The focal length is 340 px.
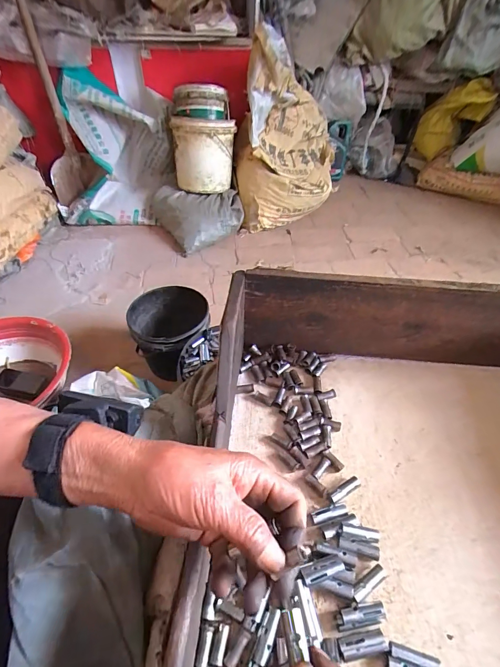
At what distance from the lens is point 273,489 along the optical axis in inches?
9.25

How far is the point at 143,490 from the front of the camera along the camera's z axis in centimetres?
21.7

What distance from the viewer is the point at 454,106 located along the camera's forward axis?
1.96 meters

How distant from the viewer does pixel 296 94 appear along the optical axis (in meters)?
1.57

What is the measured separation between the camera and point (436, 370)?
1.531 feet

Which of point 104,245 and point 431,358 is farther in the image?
point 104,245

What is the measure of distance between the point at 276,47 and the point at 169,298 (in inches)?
54.23

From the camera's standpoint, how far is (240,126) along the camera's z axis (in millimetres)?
1550

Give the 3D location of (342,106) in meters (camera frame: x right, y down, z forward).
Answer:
(0.566, -1.396, 2.066)

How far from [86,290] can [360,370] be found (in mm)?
1074

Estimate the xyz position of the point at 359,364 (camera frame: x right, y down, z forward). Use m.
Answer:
(0.156, 0.044, 0.480)

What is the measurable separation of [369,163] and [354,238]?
883mm

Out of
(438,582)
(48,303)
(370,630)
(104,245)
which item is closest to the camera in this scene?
(370,630)

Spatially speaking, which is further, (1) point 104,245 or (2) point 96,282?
(1) point 104,245

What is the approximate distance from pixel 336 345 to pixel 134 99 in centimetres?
153.5

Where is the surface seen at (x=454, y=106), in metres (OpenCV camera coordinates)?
(1.188, -1.322, 1.957)

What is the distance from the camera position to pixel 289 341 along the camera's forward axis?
47.3 centimetres

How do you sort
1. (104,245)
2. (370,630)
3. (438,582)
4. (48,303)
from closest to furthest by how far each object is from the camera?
(370,630) → (438,582) → (48,303) → (104,245)

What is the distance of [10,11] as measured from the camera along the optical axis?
1063 millimetres

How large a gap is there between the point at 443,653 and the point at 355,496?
0.13 meters

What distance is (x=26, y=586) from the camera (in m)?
0.27

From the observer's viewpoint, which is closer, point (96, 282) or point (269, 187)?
point (96, 282)

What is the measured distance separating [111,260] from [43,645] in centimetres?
127.7
